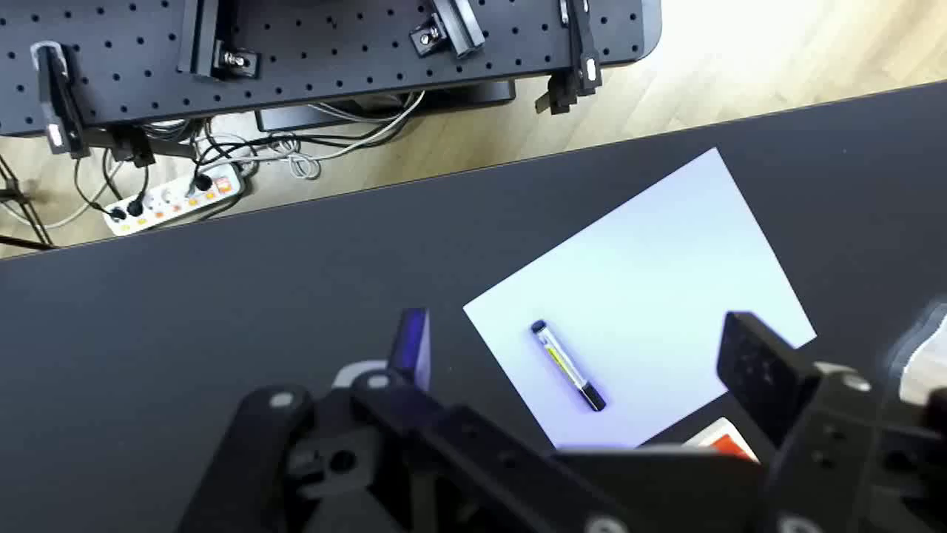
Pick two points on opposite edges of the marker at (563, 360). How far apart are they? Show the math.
True size ≈ 13.0 cm
Edges: (534, 322), (601, 409)
Size in the image = √((601 - 534)² + (409 - 322)²) = 110 px
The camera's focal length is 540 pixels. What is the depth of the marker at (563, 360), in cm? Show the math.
Depth = focal length × true size / size in the image = 540 × 13.0 / 110 = 63.8 cm
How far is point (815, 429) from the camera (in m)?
0.093
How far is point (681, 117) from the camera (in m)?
1.437
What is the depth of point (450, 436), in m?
0.090
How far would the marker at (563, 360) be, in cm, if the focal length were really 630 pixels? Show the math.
Depth = focal length × true size / size in the image = 630 × 13.0 / 110 = 74.5 cm
